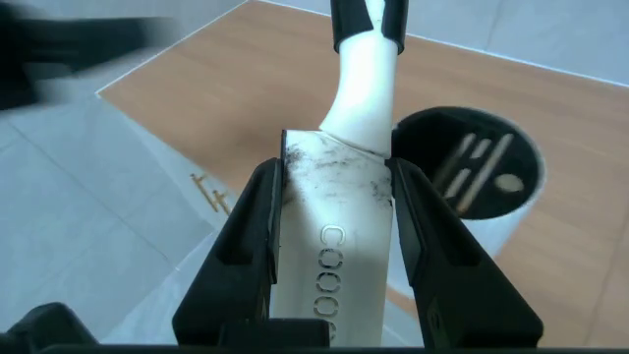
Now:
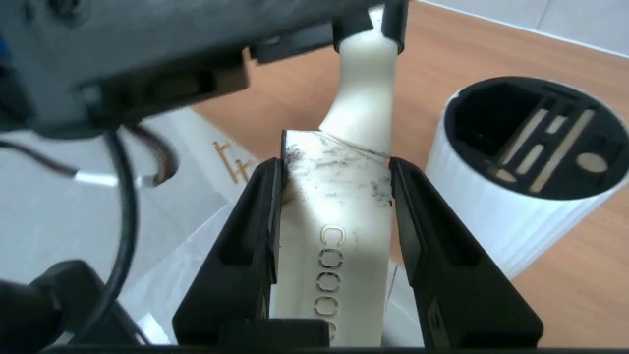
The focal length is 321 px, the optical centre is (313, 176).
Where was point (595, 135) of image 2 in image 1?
[512, 156]
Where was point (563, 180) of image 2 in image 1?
[484, 201]
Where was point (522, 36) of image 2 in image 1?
[473, 58]
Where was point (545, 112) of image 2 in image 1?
[473, 137]
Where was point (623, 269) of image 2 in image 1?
[566, 272]
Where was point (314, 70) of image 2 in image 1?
[284, 100]
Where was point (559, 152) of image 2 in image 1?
[482, 175]
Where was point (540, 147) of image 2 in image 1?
[466, 171]
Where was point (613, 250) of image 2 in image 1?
[558, 254]
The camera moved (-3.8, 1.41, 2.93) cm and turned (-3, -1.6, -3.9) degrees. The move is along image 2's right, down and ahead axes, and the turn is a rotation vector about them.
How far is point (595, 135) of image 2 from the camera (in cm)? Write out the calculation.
Match in image 1: (512, 156)
Lens distortion: small
Without the rotation = (512, 156) rotated by (3, 1.6, 3.9) degrees = (527, 153)
Disparity in x = 527 - 595 = -68 px
Pixels from centre = 527 - 313 = 214 px
Depth = (focal length * move right - pixels from centre * move ahead) / disparity = (321 * (-3.8) - 214 * 2.93) / (-68) = (-1219.8 - 627.02) / (-68) = -1846.82 / (-68) = 27.2 cm
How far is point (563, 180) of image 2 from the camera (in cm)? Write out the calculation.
Match in image 1: (484, 201)
Lens distortion: small
Without the rotation = (484, 201) rotated by (3, 1.6, 3.9) degrees = (493, 196)
Disparity in x = 493 - 563 = -70 px
Pixels from centre = 493 - 313 = 180 px
Depth = (focal length * move right - pixels from centre * move ahead) / disparity = (321 * (-3.8) - 180 * 2.93) / (-70) = (-1219.8 - 527.4) / (-70) = -1747.2 / (-70) = 25.0 cm
